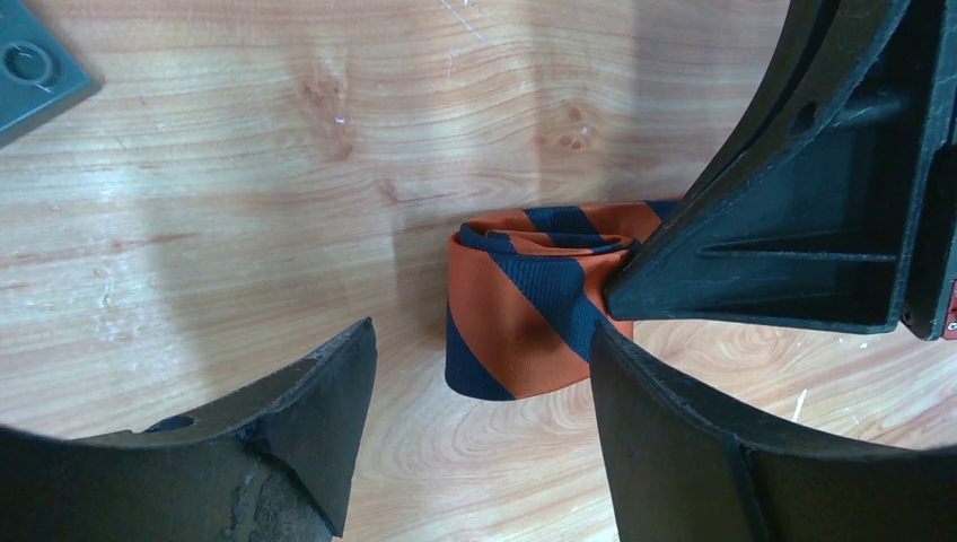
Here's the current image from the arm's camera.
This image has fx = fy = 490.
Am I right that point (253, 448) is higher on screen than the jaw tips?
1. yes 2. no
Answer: 2. no
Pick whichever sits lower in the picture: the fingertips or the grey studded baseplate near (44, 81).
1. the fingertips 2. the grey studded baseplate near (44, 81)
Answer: 1. the fingertips
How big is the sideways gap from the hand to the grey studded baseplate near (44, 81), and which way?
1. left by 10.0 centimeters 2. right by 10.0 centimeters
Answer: 1. left by 10.0 centimeters
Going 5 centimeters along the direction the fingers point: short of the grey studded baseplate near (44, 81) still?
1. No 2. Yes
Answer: 1. No
